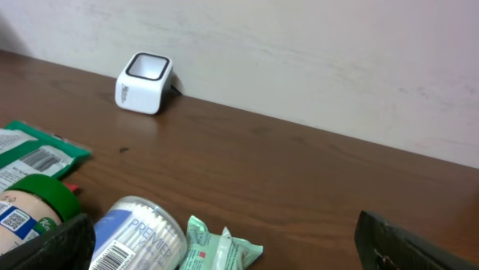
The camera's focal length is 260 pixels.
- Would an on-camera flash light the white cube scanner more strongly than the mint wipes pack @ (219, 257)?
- No
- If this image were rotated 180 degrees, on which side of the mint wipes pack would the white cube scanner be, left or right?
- Right
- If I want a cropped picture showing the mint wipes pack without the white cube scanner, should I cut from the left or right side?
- Left
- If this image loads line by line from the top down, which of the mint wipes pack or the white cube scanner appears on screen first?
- The white cube scanner
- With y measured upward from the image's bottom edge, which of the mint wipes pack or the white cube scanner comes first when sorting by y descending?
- The white cube scanner
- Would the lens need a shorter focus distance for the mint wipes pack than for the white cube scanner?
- Yes
